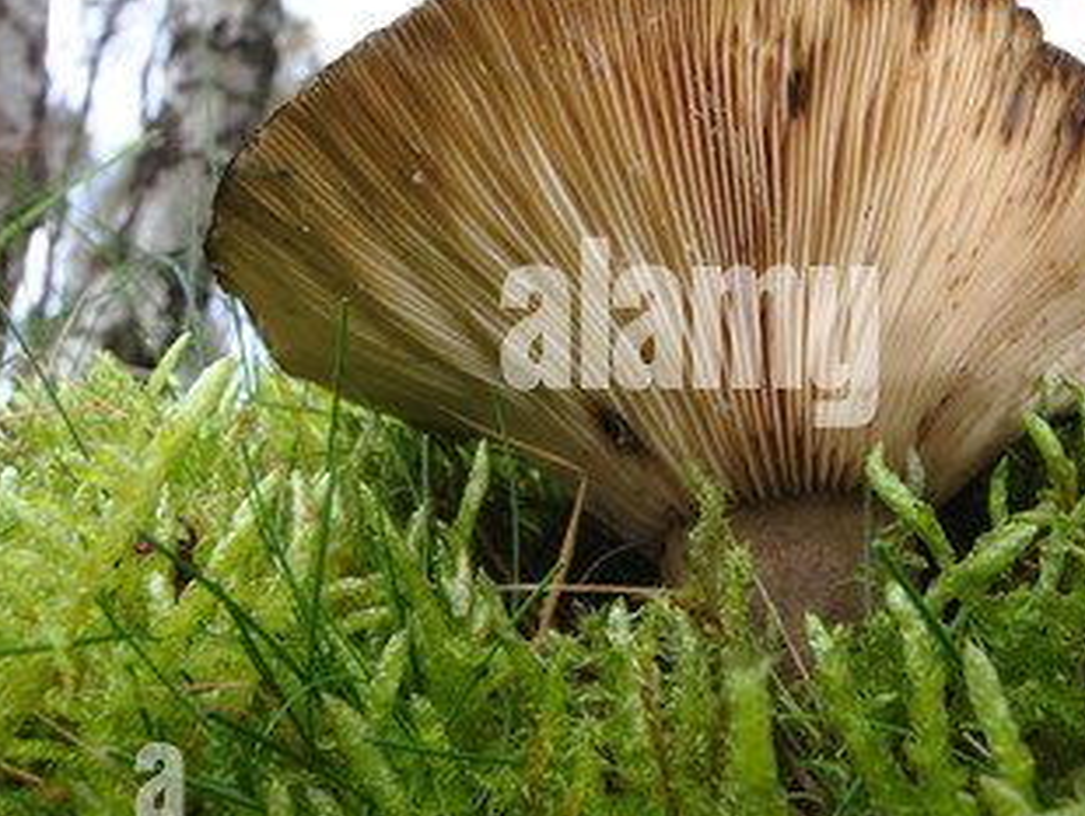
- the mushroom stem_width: 25 millimetres
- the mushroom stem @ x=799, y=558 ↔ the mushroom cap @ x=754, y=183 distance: 48 millimetres
